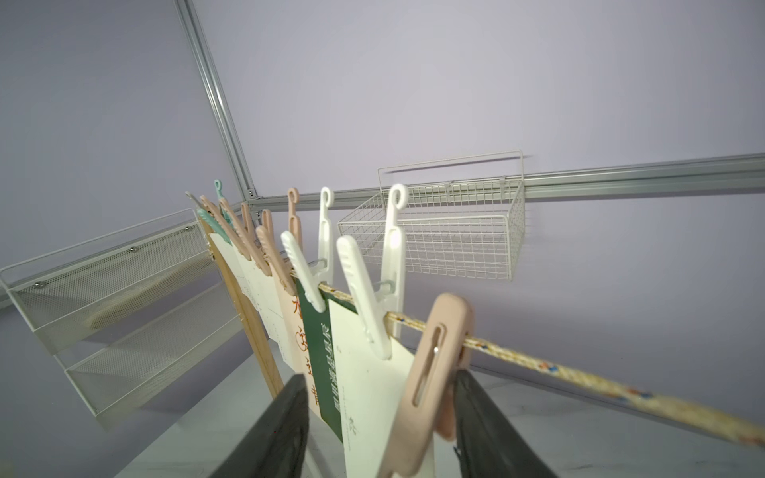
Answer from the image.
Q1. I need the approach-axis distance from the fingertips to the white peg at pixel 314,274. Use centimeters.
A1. 8.3

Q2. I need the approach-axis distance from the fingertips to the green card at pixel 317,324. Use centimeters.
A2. 8.5

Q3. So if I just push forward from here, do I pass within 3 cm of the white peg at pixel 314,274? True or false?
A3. False.

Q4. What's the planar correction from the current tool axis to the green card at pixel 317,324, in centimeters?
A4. left by 4.6; down by 5.5

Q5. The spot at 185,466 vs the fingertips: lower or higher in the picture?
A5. Lower.

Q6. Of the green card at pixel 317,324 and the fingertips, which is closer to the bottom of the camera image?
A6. The fingertips.

